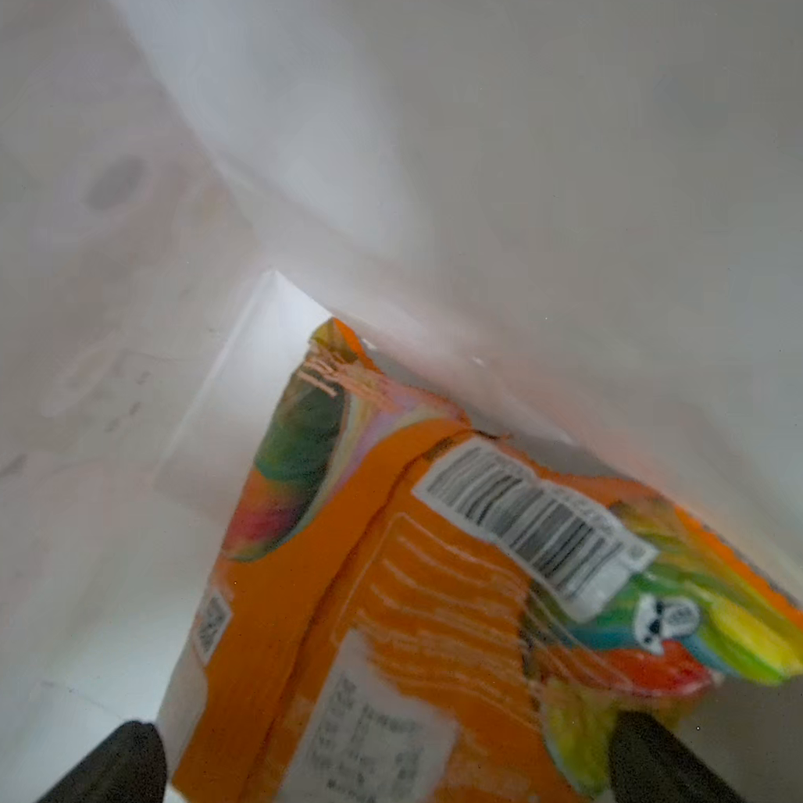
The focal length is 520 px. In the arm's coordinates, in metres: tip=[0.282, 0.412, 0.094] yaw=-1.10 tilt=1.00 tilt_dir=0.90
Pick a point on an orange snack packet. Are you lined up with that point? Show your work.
Orange snack packet: at (415, 724)
Where the gripper would land, going straight down: (381, 741)
Offset right in the picture ≈ 0.009 m
Offset up in the picture ≈ 0.003 m
Picture right, in the arm's axes = (cos(yaw), sin(yaw)) = (cos(-1.10), sin(-1.10)) = (0.454, -0.891)
Picture up, in the arm's axes = (-sin(yaw), cos(yaw)) = (0.891, 0.454)
Move = offset right × picture right + offset up × picture up = 0.009 × (0.454, -0.891) + 0.003 × (0.891, 0.454) = (0.007, -0.007) m
Goal = tip + move = (0.282, 0.412) + (0.007, -0.007) = (0.289, 0.405) m
Length of the move = √(0.007² + (-0.007)²) = 0.010 m
Lined up (within 0.02 m)? 0.010 < 0.02, so yes
